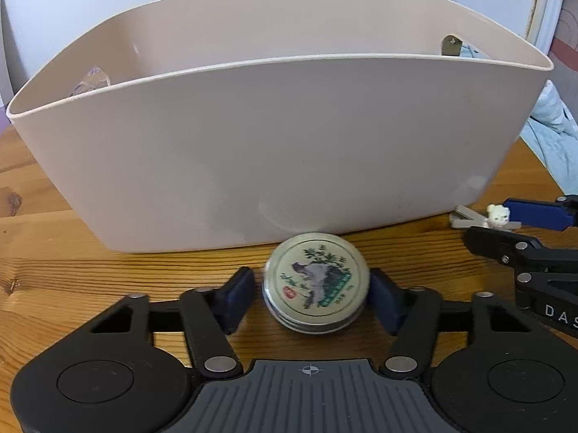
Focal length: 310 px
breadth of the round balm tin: 47 millimetres.
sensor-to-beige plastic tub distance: 98 millimetres.
